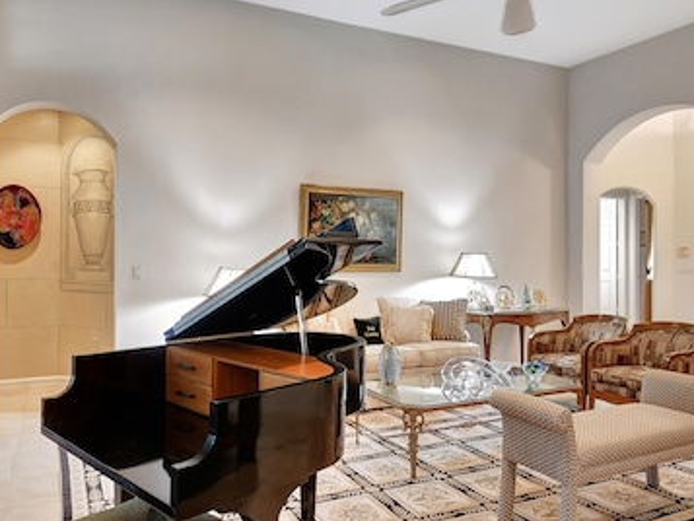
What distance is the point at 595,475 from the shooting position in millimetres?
2737

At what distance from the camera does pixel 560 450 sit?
2684 mm

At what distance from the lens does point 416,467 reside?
12.2 ft

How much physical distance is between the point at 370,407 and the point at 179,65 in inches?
134

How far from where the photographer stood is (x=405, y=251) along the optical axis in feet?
21.3

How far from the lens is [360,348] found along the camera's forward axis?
8.68 feet

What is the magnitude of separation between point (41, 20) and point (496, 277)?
17.3 ft

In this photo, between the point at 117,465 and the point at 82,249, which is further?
the point at 82,249

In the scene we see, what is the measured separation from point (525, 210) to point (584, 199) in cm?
75

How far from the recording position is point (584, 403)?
4812 mm

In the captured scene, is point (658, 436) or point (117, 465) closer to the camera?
point (117, 465)

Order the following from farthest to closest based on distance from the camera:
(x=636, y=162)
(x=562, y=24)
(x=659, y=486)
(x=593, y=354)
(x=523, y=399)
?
(x=636, y=162)
(x=562, y=24)
(x=593, y=354)
(x=659, y=486)
(x=523, y=399)

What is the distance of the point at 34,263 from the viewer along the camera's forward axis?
6.27m

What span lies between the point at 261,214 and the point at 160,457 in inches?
155

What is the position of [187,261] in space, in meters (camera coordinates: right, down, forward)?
(-1.43, 0.00, 5.28)

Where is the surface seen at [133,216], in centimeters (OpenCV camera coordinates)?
(-184, -38, 506)

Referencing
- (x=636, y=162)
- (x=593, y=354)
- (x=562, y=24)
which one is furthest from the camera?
(x=636, y=162)

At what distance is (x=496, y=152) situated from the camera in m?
7.07

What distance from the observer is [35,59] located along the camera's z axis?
468cm

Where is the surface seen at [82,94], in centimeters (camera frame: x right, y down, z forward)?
(-221, -139, 486)

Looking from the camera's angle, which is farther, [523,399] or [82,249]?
[82,249]

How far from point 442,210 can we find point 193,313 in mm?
4680

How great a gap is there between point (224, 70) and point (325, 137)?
1.18 m
